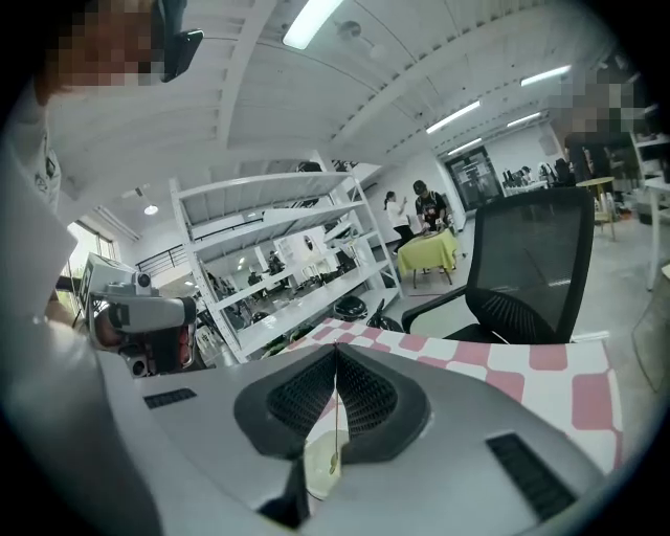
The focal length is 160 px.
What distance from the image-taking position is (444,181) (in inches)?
153.09

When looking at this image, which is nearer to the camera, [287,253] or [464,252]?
[464,252]

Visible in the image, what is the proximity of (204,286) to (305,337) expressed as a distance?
0.788 meters

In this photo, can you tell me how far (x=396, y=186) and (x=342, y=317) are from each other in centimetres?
479.9

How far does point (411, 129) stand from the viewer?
2772 millimetres

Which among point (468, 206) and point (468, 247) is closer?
point (468, 247)

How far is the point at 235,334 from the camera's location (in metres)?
1.330

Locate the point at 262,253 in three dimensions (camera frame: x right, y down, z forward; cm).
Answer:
(-349.1, -63.2, 708.6)

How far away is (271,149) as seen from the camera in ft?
5.937

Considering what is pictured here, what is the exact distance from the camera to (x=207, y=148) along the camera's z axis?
1.327m

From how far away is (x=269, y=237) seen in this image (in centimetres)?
166.6

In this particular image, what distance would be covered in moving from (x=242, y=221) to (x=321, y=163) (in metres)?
5.986

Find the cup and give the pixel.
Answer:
[315,468]

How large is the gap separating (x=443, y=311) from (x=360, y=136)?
339.5 centimetres

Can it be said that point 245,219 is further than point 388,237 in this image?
Yes

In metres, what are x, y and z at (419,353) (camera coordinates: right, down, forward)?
(0.178, 0.184, 0.292)

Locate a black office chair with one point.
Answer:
(525, 271)

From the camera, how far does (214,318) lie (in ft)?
2.796

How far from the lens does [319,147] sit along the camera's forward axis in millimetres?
2323
